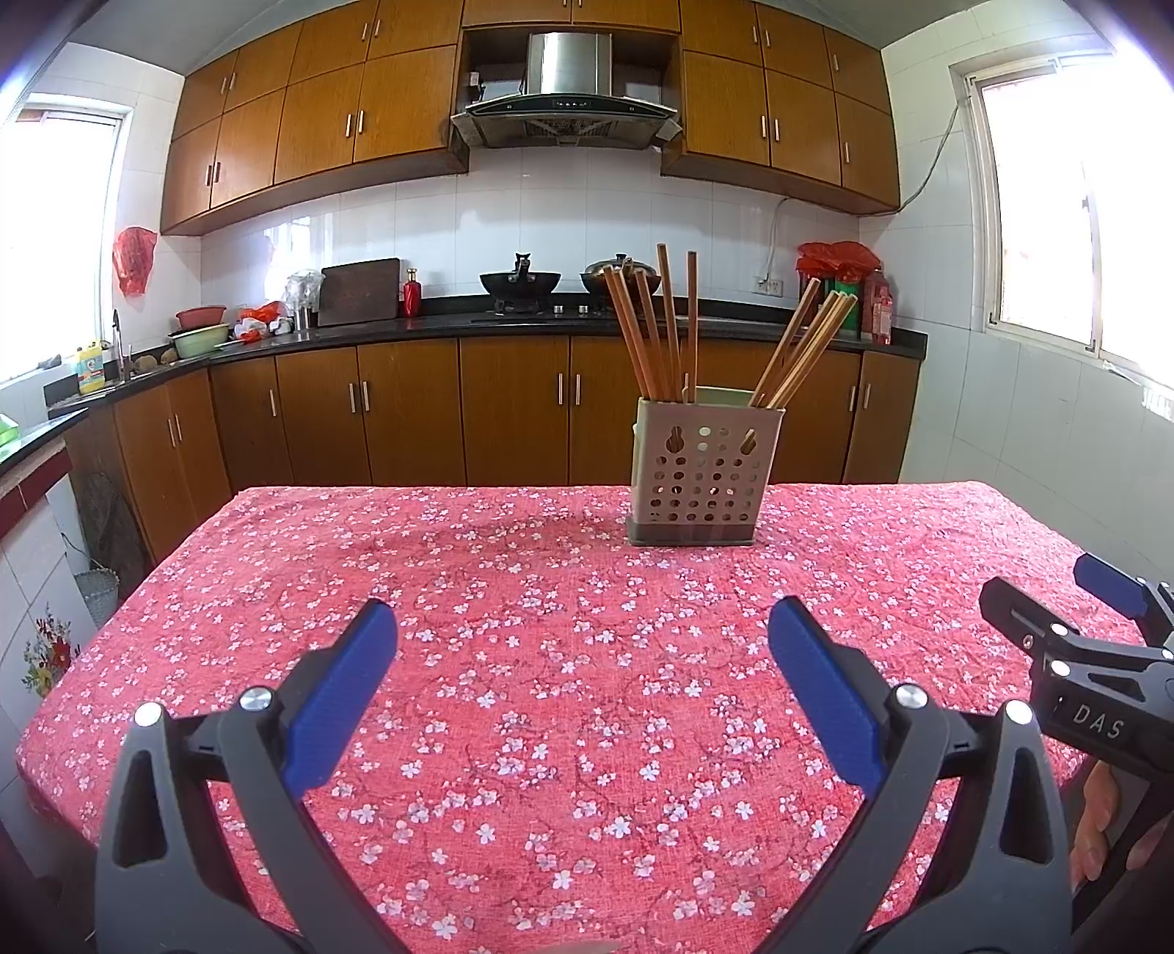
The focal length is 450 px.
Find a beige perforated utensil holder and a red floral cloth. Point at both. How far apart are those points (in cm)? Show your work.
Beige perforated utensil holder: pixel (703, 459), depth ≈ 40.3 cm
Red floral cloth: pixel (585, 746), depth ≈ 22.5 cm
Gap across the image ≈ 20.2 cm
Depth gap = 40.3 − 22.5 = 17.8 cm
Distance = √(gap across the image² + depth gap²) = √(20.2² + 17.8²) = 26.9 cm
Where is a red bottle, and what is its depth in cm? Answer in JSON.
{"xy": [413, 293], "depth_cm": 180.5}
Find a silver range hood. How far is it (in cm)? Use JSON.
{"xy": [569, 104], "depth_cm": 125.4}
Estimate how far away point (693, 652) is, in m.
0.295
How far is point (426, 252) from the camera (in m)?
1.826
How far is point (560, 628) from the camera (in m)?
0.321
